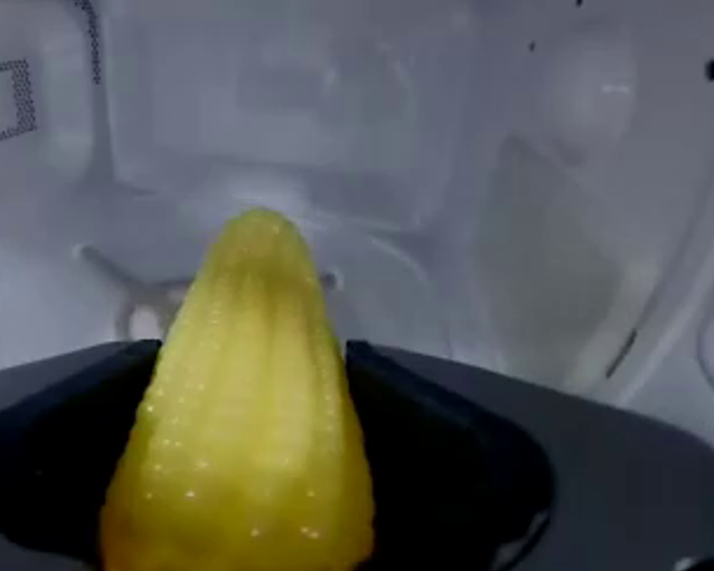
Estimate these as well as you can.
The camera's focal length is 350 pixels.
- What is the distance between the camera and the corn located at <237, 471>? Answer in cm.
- 7.8 cm
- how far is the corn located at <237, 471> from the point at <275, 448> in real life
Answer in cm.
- 1.0 cm
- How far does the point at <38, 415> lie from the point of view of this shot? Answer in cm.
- 5.1 cm
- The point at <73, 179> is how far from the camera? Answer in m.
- 0.213 m
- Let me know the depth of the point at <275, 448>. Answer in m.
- 0.085 m
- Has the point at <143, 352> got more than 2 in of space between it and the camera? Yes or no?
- Yes
